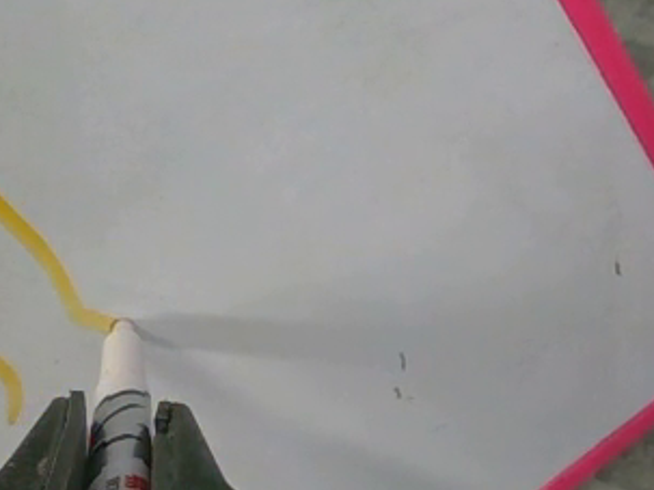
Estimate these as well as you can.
1. Estimate the real-world distance between the point at (331, 236) and the point at (527, 91). In cm, please.
4.6
2. Is the point at (322, 7) nearer the camera than the point at (478, 223) is?
Yep.
3. Give me the range from the camera to the point at (262, 281). In cm, please.
18.9
4. What distance is the point at (527, 91) from the camera at in cm?
19.2
5. Looking at this photo, what's the depth of the point at (557, 467) in cm?
23.7
